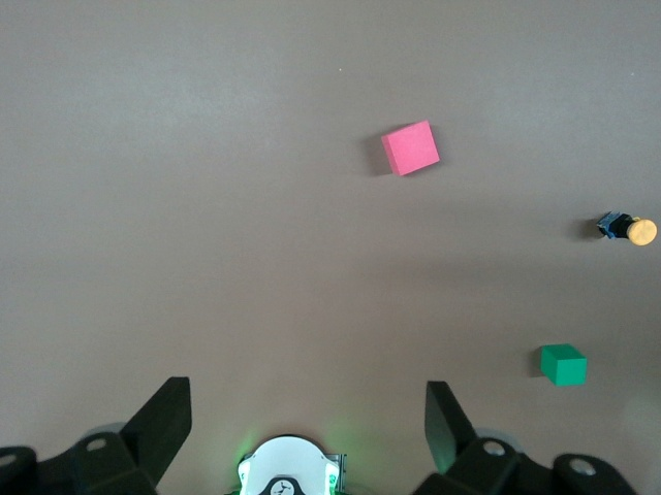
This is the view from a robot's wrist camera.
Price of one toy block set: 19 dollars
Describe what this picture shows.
A gripper's black fingers and white body are at the bottom edge, above a plain grey surface holding two coloured blocks and a small item with a round yellow top.
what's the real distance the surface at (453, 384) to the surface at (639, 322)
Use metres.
0.340 meters
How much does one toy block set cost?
One toy block set costs 19 dollars.
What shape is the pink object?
A cube
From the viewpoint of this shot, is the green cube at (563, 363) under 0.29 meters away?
no
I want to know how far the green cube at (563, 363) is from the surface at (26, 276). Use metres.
0.899 meters
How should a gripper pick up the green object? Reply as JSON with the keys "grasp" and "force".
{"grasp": "close the fingers on two opposite flat sides", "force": "gentle but firm"}
